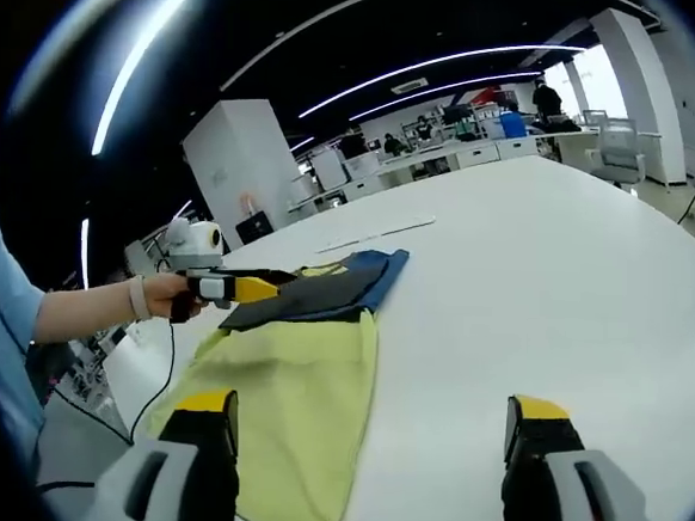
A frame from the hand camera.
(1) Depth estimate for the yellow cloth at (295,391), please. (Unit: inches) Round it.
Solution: It's roughly 8 inches from the lens.
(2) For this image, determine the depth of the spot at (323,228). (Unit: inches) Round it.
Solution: About 34 inches from the camera.
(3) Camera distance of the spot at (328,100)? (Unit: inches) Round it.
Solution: It's about 164 inches away.
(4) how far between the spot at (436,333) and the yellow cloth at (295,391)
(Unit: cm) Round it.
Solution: Just about 14 centimetres.
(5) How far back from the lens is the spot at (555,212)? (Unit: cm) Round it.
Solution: About 30 centimetres.
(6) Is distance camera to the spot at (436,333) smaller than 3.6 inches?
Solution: No
